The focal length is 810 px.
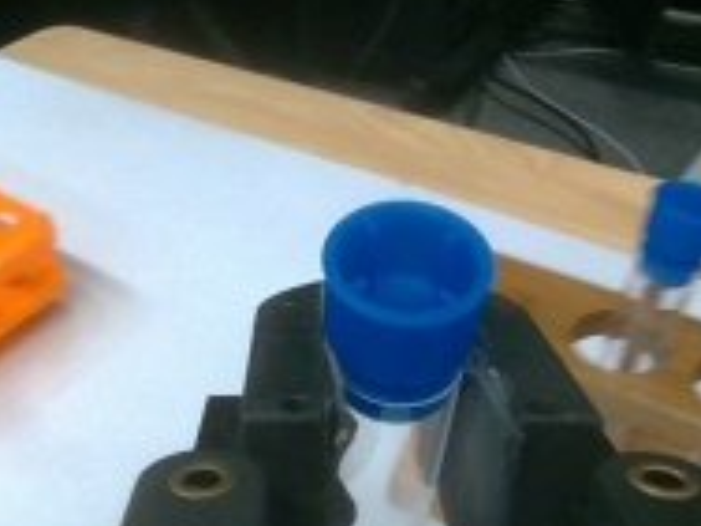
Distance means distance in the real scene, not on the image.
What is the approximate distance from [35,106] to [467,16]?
140.4 centimetres

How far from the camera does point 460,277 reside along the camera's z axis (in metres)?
0.071

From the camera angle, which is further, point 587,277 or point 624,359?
point 587,277

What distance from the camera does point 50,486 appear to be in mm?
274

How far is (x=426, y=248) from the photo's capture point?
0.231 feet

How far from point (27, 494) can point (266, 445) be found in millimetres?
234

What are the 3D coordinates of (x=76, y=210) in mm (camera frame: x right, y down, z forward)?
(-141, -27, 412)

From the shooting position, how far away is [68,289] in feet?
1.188

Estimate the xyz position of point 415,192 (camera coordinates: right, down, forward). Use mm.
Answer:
(32, -35, 411)

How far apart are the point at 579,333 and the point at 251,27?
1.542 m

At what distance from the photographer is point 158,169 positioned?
0.441m

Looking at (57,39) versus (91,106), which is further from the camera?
(57,39)

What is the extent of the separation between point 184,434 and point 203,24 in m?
1.460

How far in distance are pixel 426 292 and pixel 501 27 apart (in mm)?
1947

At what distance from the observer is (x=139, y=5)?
1.618m

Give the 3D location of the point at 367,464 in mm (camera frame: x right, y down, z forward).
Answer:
(2, 22, 87)

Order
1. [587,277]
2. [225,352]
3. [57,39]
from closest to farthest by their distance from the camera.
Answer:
[225,352], [587,277], [57,39]

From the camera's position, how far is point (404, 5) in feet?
5.173

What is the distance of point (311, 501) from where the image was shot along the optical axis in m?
0.074

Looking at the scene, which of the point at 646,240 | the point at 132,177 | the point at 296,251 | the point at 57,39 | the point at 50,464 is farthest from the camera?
the point at 57,39

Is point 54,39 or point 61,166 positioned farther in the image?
point 54,39

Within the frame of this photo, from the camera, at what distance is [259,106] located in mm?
537

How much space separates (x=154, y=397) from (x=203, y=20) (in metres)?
1.445
